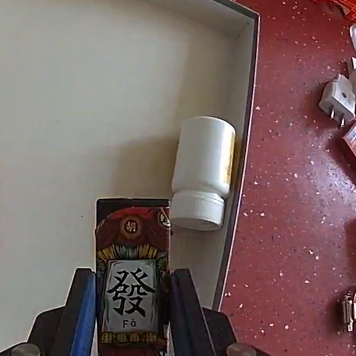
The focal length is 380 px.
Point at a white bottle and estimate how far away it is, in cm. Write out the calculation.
Position in the image: (203, 172)
Edges: (174, 169), (231, 177)
Span in the image = √((231 - 174)² + (177 - 169)²) = 58 px
Real span ≈ 3.4 cm
Distance from the camera = focal length · real span / span in the image = 380 · 3.4 / 58 = 22.3 cm
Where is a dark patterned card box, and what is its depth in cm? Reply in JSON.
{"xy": [133, 295], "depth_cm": 11.9}
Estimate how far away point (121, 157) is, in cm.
23.8
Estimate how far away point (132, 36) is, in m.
0.264
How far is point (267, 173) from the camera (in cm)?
27.0
